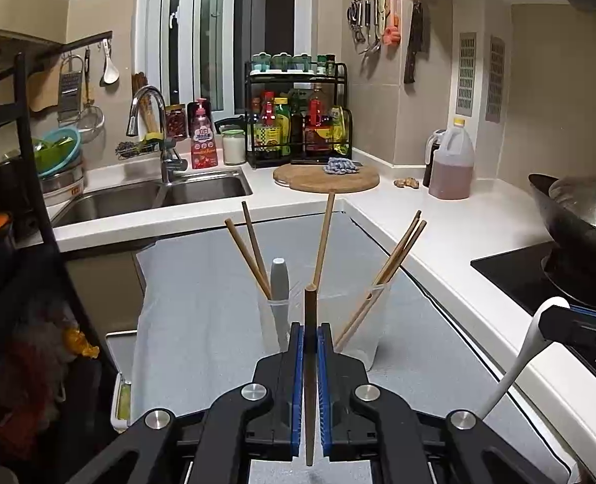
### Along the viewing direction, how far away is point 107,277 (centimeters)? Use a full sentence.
Point 107,277 lies at roughly 73.2 cm from the camera.

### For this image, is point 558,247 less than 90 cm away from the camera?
Yes

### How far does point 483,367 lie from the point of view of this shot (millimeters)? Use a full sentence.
From where the picture was taken, point 483,367 is about 364 mm away.

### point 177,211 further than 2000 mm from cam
No

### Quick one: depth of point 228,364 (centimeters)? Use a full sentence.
Relative to the camera, point 228,364 sits at a depth of 39.9 cm.

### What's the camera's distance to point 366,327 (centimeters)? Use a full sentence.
The distance between the lens and point 366,327 is 35.5 cm.

